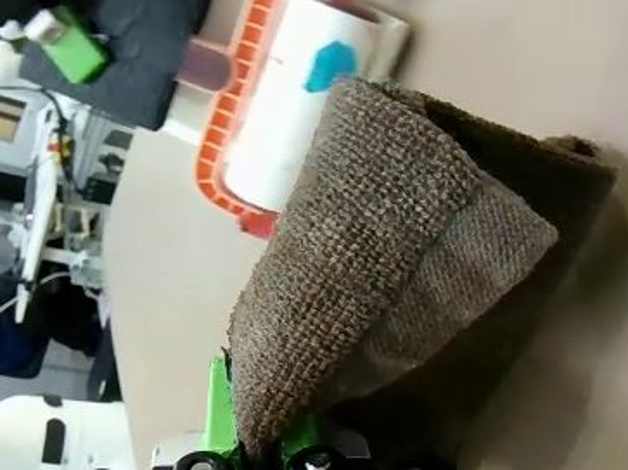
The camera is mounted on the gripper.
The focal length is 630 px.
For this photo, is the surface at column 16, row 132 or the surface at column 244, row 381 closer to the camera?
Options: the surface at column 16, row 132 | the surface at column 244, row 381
the surface at column 244, row 381
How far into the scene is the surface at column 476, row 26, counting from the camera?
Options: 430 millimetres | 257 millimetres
257 millimetres
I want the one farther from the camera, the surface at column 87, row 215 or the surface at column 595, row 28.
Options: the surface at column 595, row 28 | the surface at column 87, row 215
the surface at column 87, row 215
